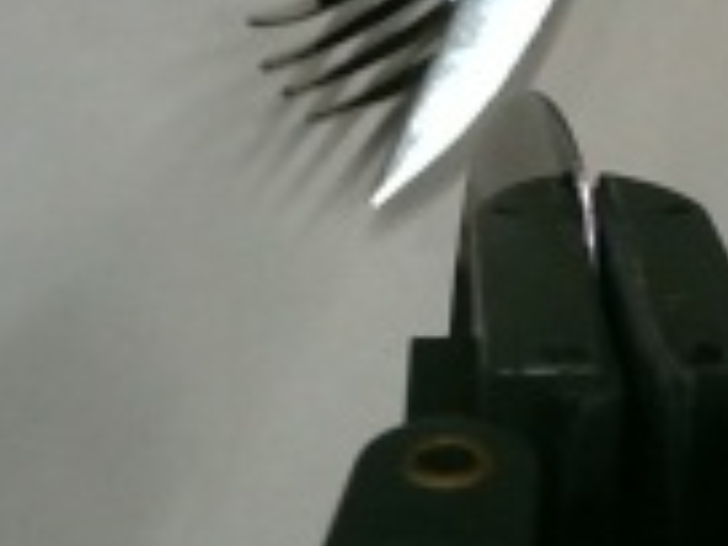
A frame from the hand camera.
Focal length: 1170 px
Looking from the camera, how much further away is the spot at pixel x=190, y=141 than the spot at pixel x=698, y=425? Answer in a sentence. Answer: The gap is 0.115 m.
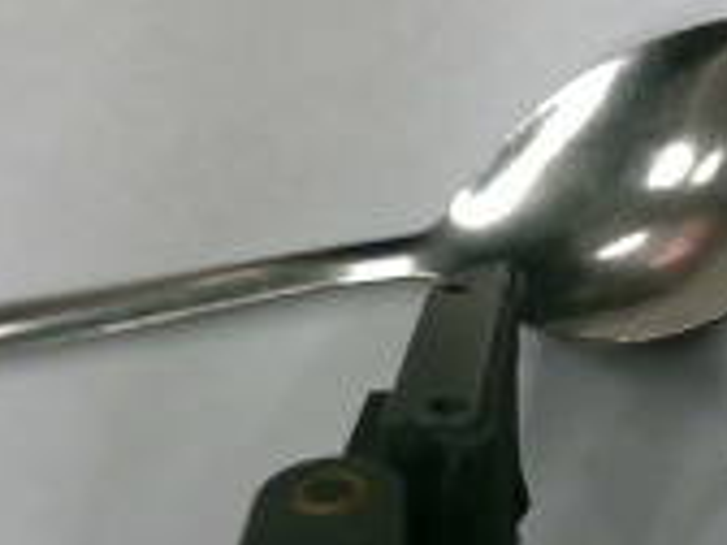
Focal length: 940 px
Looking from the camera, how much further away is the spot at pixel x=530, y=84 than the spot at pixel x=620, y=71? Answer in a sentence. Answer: The gap is 0.022 m.
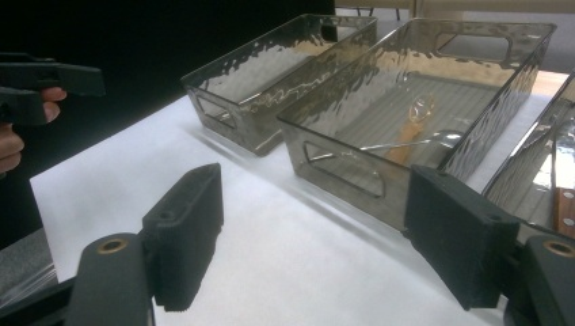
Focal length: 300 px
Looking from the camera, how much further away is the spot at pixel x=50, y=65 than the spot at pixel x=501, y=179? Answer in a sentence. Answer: The gap is 0.089 m.
